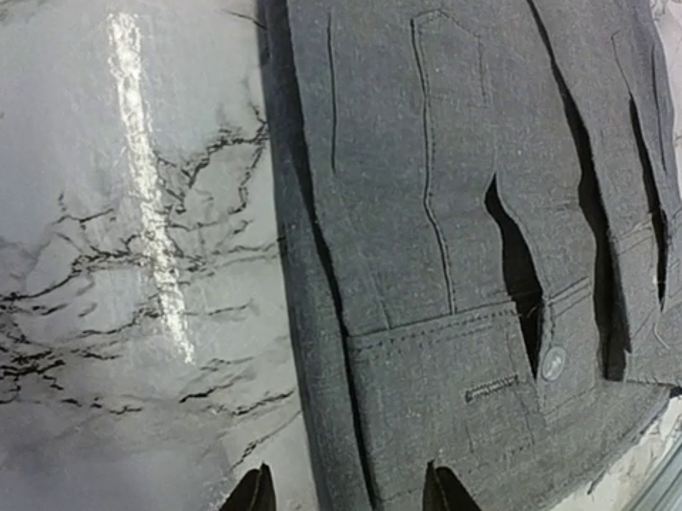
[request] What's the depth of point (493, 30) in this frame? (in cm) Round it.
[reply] Around 15 centimetres.
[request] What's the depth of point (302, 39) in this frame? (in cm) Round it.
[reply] Around 12 centimetres.
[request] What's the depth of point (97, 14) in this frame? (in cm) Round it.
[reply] Around 10 centimetres.
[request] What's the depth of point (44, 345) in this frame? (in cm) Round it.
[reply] Around 9 centimetres.
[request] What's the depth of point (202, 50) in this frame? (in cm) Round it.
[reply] Around 11 centimetres.
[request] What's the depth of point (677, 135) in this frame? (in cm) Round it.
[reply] Around 26 centimetres.
